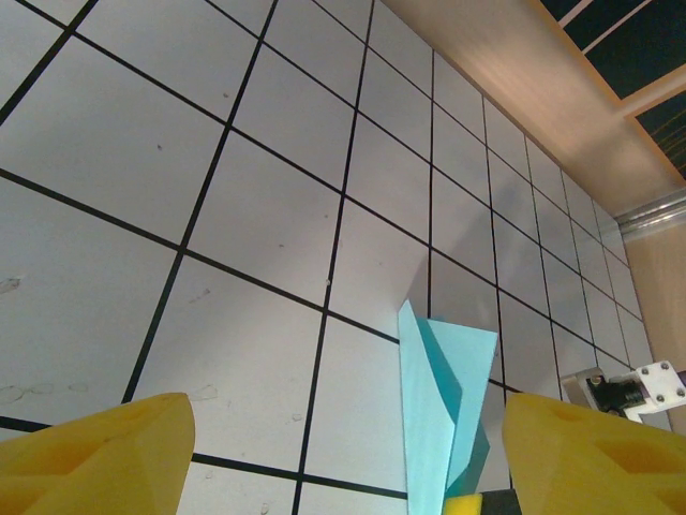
Straight-line range from the fingertips to the blue paper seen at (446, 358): 20.7 centimeters.
